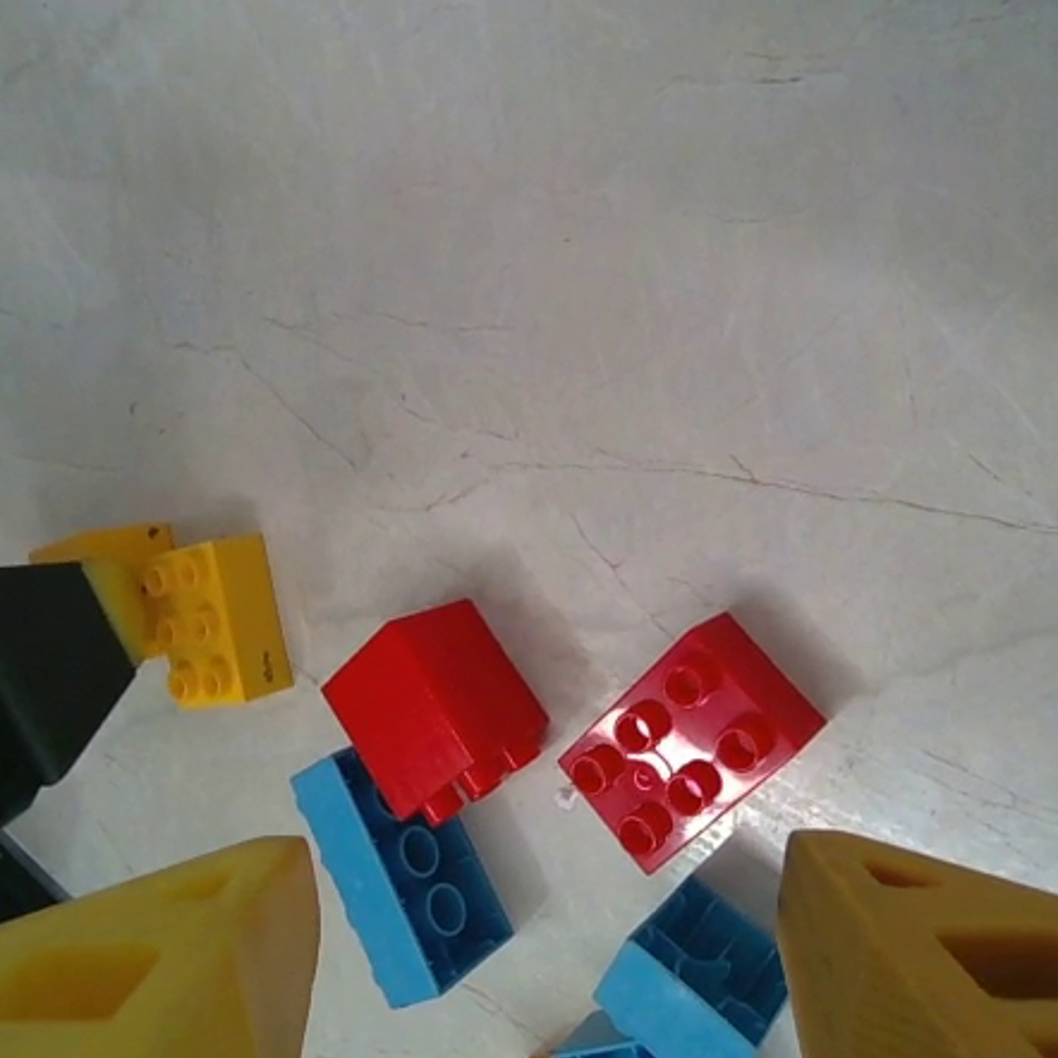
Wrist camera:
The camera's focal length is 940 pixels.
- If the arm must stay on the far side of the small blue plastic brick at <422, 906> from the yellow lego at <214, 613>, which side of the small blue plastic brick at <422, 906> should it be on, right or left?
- right
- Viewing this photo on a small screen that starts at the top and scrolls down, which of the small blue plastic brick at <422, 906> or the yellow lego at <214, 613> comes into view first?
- the yellow lego
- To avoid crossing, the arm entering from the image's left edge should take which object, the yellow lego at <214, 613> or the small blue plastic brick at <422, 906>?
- the yellow lego
